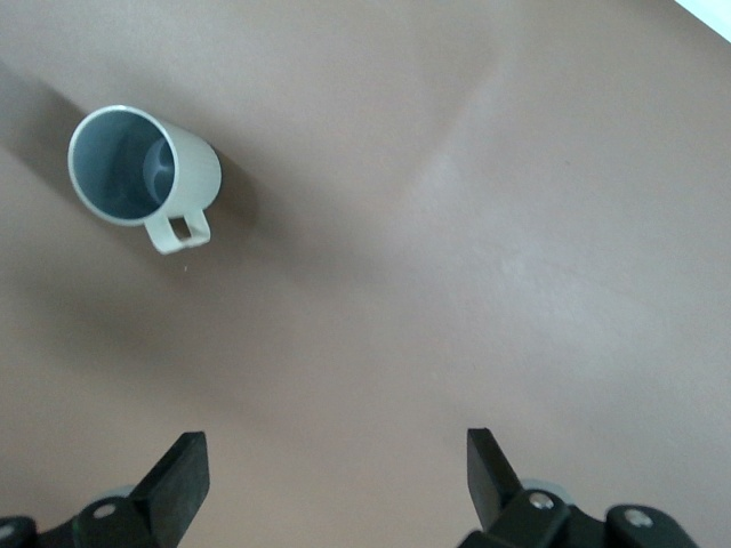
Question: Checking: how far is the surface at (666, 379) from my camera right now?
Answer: 16.7 in

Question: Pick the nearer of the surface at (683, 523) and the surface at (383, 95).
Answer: The surface at (383, 95)

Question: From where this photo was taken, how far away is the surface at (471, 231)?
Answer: 16.0 in

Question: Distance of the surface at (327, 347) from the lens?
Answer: 16.9 in

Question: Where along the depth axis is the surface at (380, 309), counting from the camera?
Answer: 16.6 in

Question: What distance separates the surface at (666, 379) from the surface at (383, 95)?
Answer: 14.9 in

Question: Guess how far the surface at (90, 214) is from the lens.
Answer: 16.2 in

